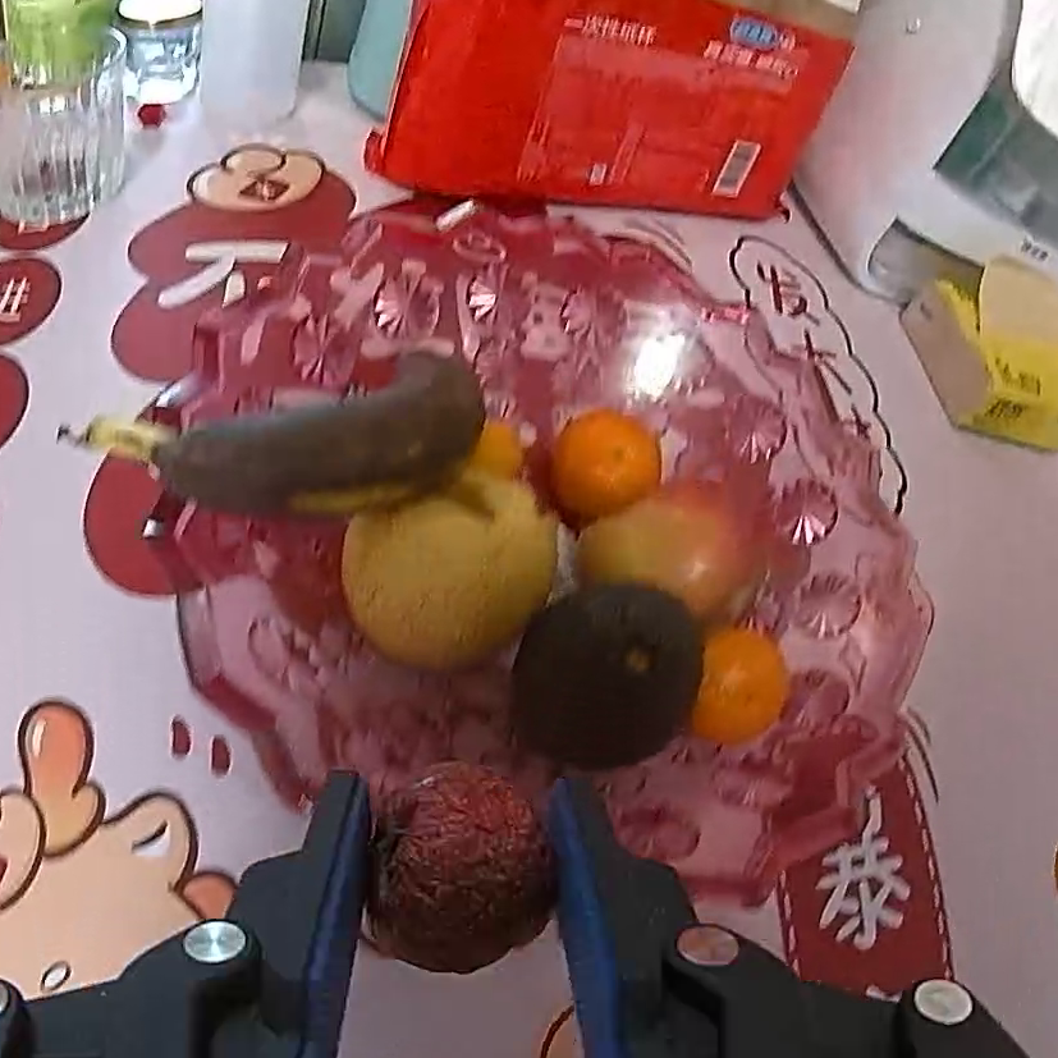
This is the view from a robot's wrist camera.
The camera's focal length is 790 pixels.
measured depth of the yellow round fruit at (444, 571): 22.8 centimeters
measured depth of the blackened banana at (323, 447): 20.6 centimeters
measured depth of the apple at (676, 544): 25.5 centimeters
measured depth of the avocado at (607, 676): 20.4 centimeters
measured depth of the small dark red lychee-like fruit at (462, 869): 10.6 centimeters
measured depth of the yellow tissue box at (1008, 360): 40.2 centimeters
